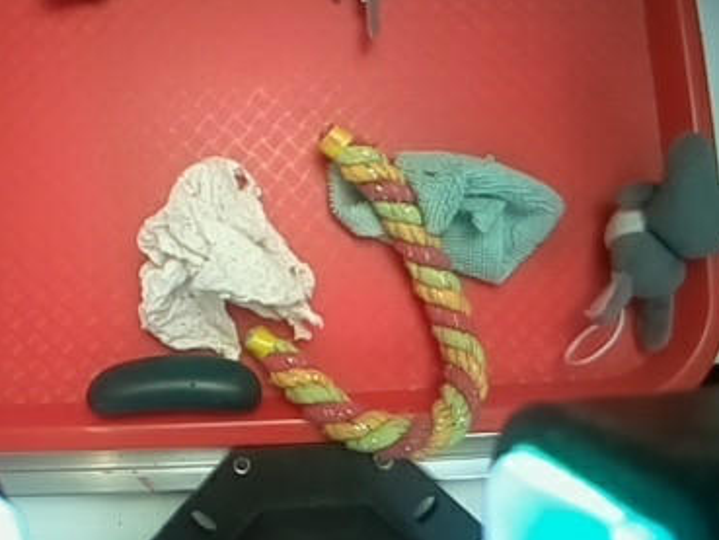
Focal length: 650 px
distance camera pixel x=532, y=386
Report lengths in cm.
Pixel x=532, y=386 sits about 29.9 centimetres away.
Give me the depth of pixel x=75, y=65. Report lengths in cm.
27.4 centimetres or so.
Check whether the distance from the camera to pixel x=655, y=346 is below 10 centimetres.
no
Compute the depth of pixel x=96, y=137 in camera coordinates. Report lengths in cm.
27.3 centimetres from the camera.
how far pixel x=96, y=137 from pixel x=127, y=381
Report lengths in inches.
The distance is about 4.3 inches.
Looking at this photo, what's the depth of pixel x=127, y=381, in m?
That's 0.251 metres.
